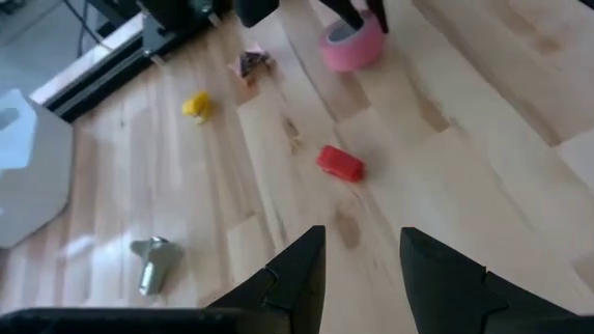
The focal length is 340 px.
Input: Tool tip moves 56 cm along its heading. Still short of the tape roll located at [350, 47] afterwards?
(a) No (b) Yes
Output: a
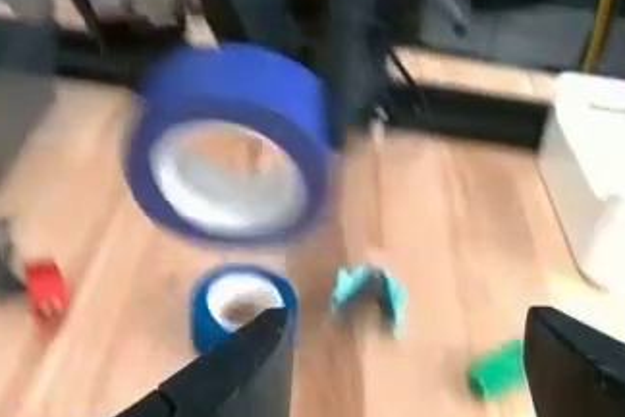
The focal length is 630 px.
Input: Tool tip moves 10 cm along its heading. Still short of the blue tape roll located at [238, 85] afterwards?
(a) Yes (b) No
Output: b
